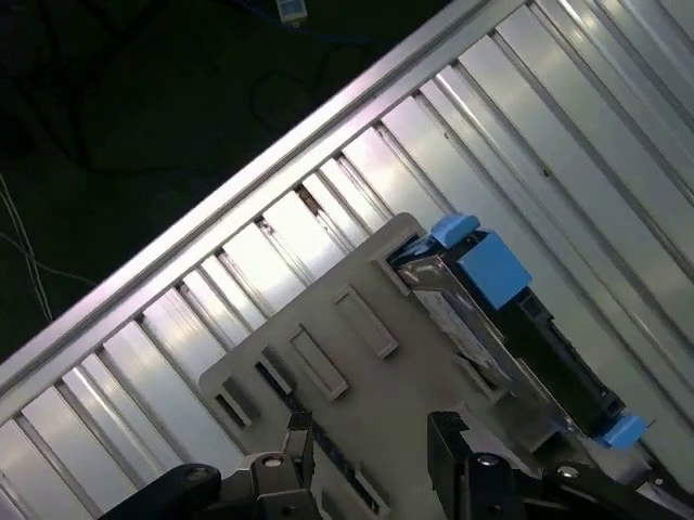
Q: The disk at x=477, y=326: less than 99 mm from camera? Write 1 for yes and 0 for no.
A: 0
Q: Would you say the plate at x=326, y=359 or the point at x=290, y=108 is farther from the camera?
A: the point at x=290, y=108
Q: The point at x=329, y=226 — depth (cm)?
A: 34.0 cm
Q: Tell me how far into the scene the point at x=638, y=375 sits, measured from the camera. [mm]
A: 334 mm
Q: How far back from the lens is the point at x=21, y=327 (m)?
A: 1.152 m
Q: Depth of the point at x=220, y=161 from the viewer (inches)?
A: 46.1 in
